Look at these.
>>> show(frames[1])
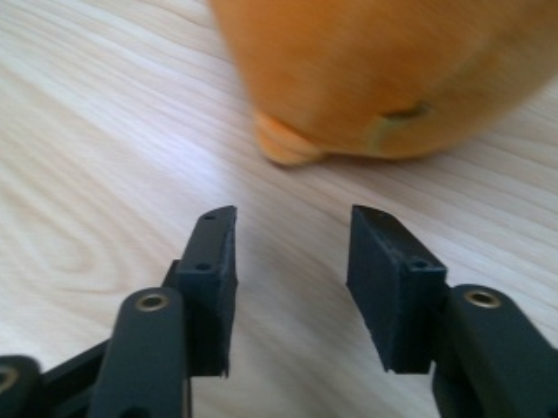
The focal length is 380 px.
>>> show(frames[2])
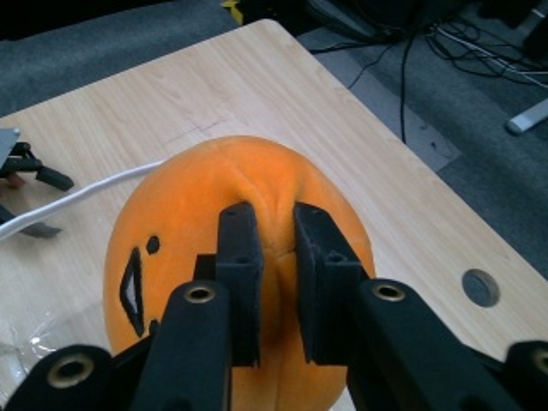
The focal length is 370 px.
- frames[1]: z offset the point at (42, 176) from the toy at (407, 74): 4.0 centimetres.
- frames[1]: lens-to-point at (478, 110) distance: 9.7 centimetres.
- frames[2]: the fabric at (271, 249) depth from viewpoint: 9.4 centimetres.
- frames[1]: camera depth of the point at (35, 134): 13.6 centimetres.
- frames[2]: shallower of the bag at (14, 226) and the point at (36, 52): The bag at (14, 226).
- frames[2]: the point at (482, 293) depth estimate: 49.1 centimetres.
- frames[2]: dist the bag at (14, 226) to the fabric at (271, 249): 39.7 centimetres.
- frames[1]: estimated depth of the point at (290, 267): 11.6 centimetres.
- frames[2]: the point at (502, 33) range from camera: 194.3 centimetres.
